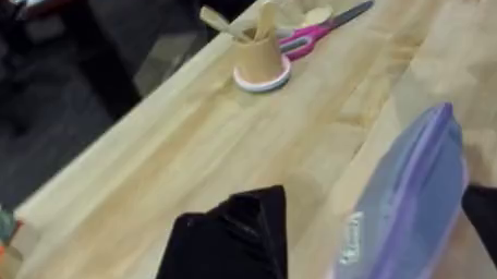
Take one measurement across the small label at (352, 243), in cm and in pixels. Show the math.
Actual span ≈ 4.4 cm
Opposite edges: (348, 264), (359, 212)
Apparent span = √((359 − 348)² + (264 − 212)²) = 53 px
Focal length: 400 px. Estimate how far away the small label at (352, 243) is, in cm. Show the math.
Depth = focal length × actual span / apparent span = 400 × 4.4 / 53 = 33.2 cm
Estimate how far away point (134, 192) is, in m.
0.455
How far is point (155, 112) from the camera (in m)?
0.544
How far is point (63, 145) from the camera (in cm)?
187.8
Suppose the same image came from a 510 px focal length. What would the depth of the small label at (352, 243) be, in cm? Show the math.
Depth = focal length × actual span / apparent span = 510 × 4.4 / 53 = 42.3 cm
